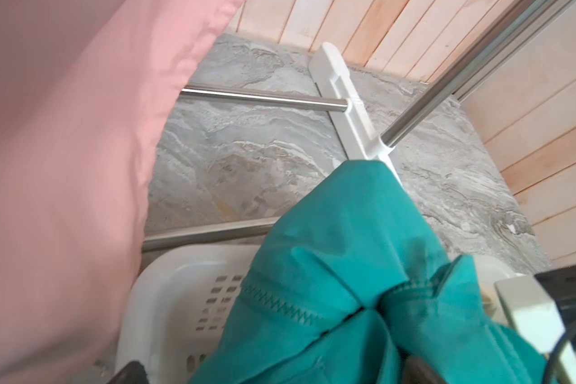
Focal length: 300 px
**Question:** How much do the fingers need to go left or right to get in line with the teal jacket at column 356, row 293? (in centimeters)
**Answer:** 4.0 cm right

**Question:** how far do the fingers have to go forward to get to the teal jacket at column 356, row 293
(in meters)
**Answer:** about 0.052 m

